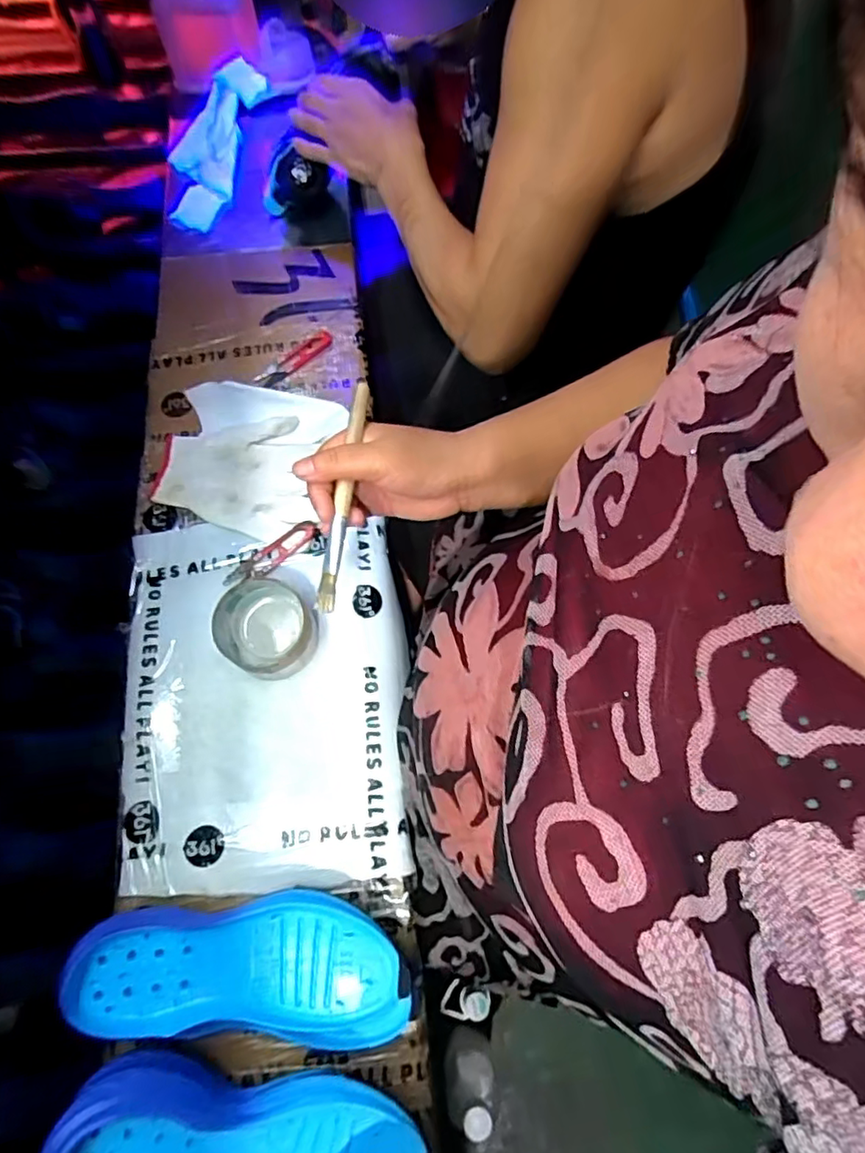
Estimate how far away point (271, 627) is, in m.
0.51
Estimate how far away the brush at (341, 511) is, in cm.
39.4
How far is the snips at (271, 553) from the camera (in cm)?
58.5
